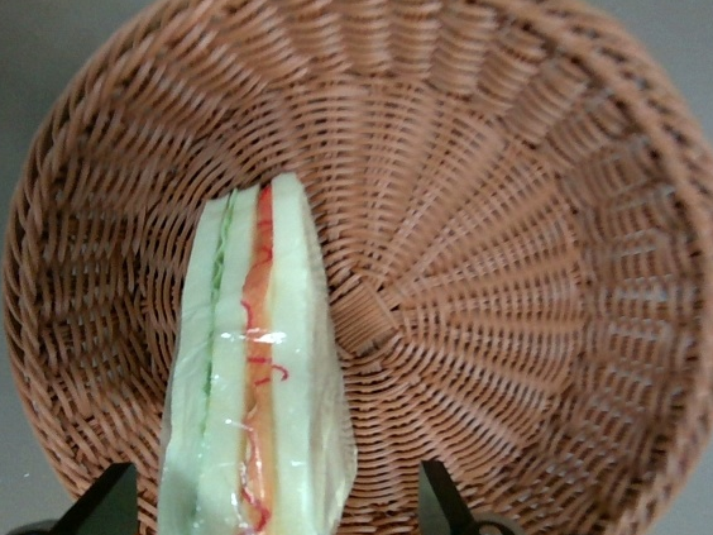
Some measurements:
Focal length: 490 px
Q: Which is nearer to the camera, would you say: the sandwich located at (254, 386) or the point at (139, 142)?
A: The sandwich located at (254, 386).
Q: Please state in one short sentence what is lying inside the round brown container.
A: A wrapped sandwich is lying inside the round brown basket.
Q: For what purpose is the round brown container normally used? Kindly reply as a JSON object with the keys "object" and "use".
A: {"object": "basket", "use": "holding or carrying items"}
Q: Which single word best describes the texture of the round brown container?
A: Woven
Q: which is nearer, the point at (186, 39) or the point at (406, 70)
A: The point at (186, 39).
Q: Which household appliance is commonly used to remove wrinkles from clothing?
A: A clothes iron
